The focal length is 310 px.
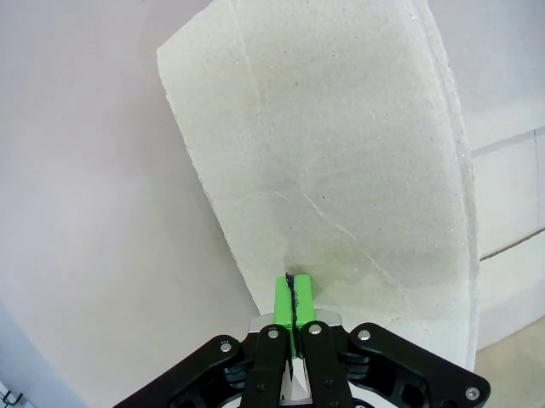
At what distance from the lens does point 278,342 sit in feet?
0.316

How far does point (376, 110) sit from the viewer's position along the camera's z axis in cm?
10.1

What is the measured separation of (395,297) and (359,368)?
0.050m

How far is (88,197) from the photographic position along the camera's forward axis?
215 millimetres

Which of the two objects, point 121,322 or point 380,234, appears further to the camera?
point 121,322

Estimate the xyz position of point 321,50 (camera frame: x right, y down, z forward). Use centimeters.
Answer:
(1.8, -5.7, 10.0)

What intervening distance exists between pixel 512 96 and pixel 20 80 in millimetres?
390

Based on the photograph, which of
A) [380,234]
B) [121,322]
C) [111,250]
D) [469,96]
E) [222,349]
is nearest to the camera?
[222,349]

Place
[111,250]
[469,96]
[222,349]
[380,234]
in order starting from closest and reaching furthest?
[222,349] → [380,234] → [469,96] → [111,250]

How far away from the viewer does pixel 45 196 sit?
217 mm

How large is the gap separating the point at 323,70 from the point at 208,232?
0.147 metres

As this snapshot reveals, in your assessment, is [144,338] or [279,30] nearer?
[279,30]

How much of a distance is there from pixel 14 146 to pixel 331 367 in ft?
0.961

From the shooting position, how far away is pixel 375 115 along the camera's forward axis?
0.335ft

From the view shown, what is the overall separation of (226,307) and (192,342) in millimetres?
58

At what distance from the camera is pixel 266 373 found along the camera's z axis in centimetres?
8.0

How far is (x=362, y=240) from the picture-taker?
127 millimetres

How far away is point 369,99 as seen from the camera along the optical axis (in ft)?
0.330

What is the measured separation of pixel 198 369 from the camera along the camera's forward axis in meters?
0.084

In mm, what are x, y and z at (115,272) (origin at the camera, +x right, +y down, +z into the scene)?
(-133, 55, 236)

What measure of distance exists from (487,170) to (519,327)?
19.7 centimetres

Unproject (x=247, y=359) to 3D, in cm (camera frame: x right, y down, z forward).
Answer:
(-0.8, 5.1, 9.4)
